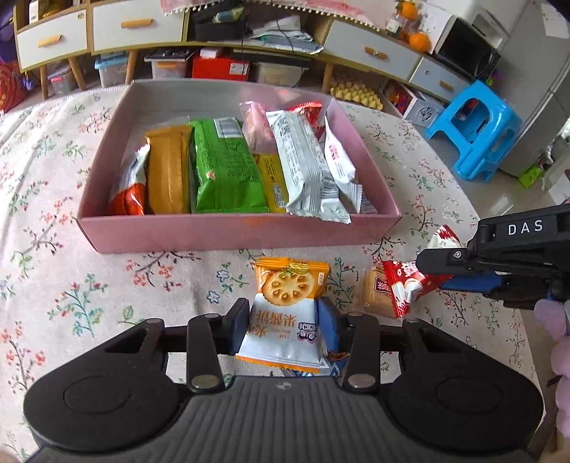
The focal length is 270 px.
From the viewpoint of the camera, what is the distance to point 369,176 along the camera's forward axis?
9.82 inches

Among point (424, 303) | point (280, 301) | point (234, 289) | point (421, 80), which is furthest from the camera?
point (421, 80)

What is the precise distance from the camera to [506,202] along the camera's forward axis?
1160 mm

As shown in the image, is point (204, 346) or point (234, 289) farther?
point (234, 289)

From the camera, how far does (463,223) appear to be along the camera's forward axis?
12.24 inches

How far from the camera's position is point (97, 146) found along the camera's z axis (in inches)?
8.65

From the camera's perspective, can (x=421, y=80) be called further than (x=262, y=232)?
Yes

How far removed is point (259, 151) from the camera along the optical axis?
0.24 m

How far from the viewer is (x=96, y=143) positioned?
22.1 centimetres

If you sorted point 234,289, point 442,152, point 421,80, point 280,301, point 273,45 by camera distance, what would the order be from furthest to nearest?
1. point 442,152
2. point 421,80
3. point 273,45
4. point 234,289
5. point 280,301

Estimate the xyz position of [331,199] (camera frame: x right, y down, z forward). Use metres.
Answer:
(0.035, -0.031, 0.189)

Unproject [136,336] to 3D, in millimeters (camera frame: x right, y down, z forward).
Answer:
(-52, 33, 79)

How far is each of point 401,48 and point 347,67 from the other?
349 millimetres

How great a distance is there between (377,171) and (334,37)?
3.092 ft

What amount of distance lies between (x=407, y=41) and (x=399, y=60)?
115mm

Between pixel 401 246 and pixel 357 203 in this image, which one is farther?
pixel 401 246

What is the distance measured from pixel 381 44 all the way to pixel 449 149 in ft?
2.20

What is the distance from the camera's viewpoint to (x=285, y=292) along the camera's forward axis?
14.0 centimetres

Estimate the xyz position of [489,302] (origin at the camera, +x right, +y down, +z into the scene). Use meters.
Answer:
(0.257, 0.075, 0.250)

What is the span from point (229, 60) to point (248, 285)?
3.261 ft

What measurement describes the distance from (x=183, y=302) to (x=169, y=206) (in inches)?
2.73

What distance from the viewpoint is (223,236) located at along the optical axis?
18.4cm

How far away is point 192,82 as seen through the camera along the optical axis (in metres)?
0.25
